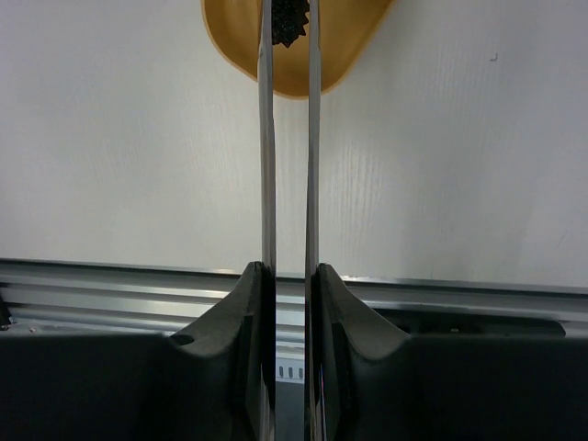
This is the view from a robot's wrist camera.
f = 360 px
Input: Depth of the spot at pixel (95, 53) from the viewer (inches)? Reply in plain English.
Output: The spot at pixel (95, 53) is at a depth of 11.0in.
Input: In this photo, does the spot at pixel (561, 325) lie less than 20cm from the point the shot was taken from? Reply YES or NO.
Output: NO.
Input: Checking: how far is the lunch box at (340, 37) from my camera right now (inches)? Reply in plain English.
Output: Seen from the camera, the lunch box at (340, 37) lies at a depth of 9.7in.
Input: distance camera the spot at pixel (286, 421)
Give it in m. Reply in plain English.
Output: The camera sees the spot at pixel (286, 421) at a depth of 0.449m.
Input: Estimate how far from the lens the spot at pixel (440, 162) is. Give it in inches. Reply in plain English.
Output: Along the camera's viewing axis, the spot at pixel (440, 162) is 11.0in out.
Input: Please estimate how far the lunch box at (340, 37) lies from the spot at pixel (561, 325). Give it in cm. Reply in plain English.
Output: The distance separating the lunch box at (340, 37) and the spot at pixel (561, 325) is roughly 32.4cm.
